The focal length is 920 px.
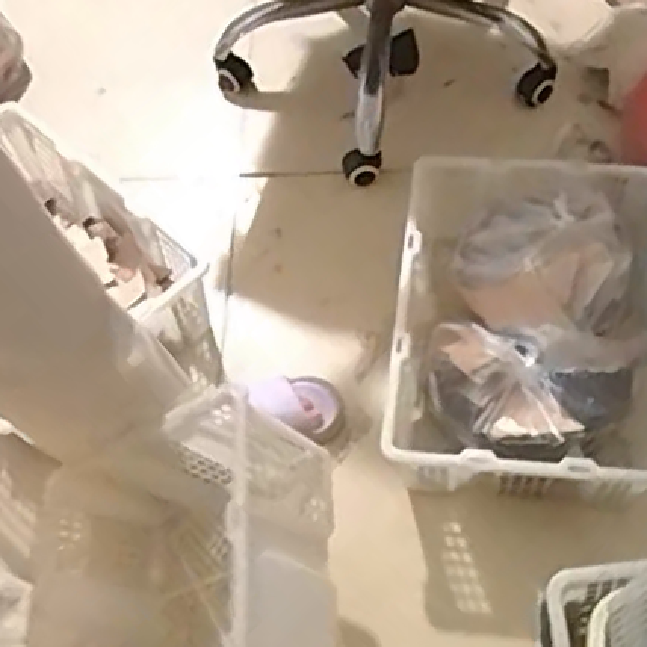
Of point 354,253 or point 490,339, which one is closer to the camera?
point 490,339

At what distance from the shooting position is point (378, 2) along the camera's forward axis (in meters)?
1.509

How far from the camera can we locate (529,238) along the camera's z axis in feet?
4.132

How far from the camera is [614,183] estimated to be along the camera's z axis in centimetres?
127.1

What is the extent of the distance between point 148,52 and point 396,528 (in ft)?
3.243

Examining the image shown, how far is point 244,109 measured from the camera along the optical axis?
1.641 metres

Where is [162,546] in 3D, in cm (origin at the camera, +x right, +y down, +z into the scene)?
(-20.1, 28.1, 117.3)

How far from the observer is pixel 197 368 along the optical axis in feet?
4.475

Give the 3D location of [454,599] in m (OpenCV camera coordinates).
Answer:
(0.167, 0.351, 1.156)

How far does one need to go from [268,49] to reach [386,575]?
0.952m

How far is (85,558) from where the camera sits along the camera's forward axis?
1.166 m

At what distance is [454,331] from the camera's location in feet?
4.023

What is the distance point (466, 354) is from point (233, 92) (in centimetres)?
72.0

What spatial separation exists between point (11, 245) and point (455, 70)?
1.166m

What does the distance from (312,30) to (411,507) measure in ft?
2.944

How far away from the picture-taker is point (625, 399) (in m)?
1.105

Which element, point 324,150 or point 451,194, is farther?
point 324,150

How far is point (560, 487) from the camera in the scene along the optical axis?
1.225 metres

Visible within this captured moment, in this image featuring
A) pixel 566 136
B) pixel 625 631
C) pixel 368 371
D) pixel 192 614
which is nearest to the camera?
pixel 625 631

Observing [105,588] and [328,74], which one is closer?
[105,588]

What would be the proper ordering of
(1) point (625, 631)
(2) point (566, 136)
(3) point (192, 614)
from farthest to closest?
1. (2) point (566, 136)
2. (3) point (192, 614)
3. (1) point (625, 631)

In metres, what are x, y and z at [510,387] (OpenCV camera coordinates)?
(0.236, 0.081, 1.143)

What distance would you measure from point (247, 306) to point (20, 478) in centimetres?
39.9
